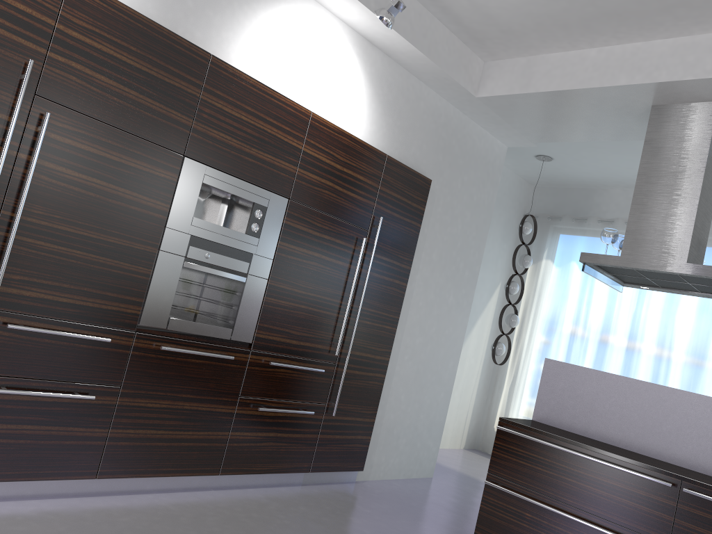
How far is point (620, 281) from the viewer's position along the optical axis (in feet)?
16.1

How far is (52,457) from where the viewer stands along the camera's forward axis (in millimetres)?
3086

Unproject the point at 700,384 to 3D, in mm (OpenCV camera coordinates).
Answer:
(3539, 1204, 6334)

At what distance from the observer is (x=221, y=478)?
393cm

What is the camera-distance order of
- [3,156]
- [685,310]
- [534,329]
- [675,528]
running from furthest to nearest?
[534,329] > [685,310] > [675,528] > [3,156]

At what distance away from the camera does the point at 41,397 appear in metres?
3.01

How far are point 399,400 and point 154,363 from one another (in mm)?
2380

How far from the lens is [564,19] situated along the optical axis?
13.4ft

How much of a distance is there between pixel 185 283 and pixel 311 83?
1582mm

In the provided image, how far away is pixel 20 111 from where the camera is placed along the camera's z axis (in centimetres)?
280

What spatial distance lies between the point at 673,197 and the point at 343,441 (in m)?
2.89

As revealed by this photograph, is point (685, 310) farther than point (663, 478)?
Yes

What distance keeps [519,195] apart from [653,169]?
145 inches

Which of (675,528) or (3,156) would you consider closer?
(3,156)

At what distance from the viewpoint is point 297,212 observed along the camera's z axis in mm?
4052

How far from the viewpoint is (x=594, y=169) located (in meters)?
6.89

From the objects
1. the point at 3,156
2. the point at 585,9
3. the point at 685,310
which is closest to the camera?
the point at 3,156

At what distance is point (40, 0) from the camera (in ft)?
9.20

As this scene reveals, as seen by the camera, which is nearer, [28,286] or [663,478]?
[28,286]

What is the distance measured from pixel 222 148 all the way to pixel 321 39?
112 centimetres

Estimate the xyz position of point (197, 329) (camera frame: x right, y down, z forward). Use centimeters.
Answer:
(-93, 36, 361)

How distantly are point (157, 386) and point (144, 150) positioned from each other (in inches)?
51.4

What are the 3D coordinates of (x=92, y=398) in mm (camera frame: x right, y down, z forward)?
(-1345, 670, 3150)
